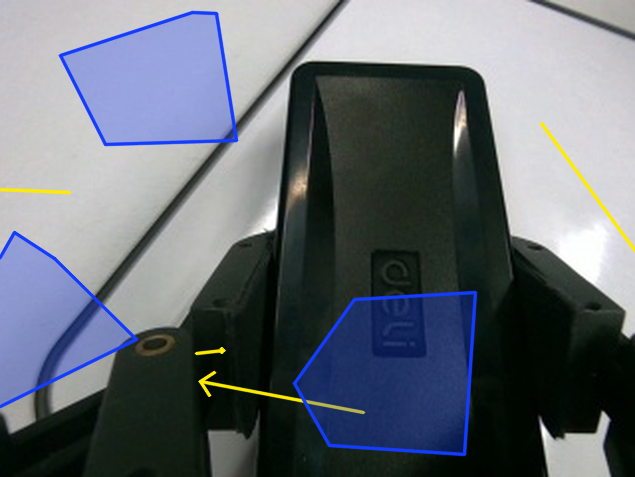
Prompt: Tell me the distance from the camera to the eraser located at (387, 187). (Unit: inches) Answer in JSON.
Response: {"estimate_in": 3.3}

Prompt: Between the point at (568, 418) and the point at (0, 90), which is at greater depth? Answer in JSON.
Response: {"estimate": "point at (0, 90)"}

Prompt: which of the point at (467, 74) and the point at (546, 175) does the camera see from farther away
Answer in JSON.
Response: {"estimate": "point at (546, 175)"}

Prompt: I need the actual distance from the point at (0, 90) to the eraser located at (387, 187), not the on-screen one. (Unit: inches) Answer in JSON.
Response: {"estimate_in": 5.7}

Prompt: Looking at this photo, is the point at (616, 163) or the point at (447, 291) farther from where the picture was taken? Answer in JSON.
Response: {"estimate": "point at (616, 163)"}

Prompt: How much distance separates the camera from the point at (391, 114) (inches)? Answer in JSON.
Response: {"estimate_in": 3.6}

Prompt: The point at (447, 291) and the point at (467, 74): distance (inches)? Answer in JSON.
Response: {"estimate_in": 2.0}

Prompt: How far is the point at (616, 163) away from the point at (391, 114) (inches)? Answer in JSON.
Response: {"estimate_in": 3.6}

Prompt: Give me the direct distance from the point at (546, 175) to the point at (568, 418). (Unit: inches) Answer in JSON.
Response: {"estimate_in": 3.5}

